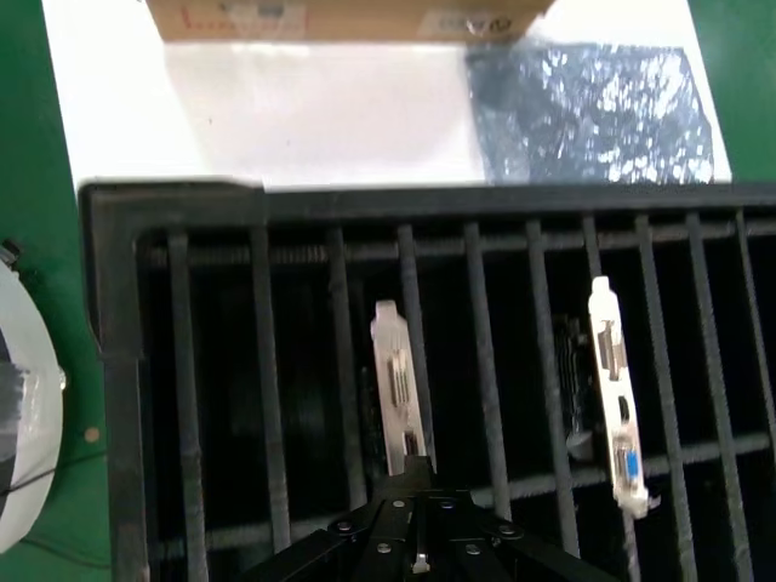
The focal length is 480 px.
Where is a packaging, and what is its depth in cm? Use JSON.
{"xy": [469, 21], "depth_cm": 37.4}
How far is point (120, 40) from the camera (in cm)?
34.4
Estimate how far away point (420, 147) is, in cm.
38.9
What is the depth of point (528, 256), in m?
0.271
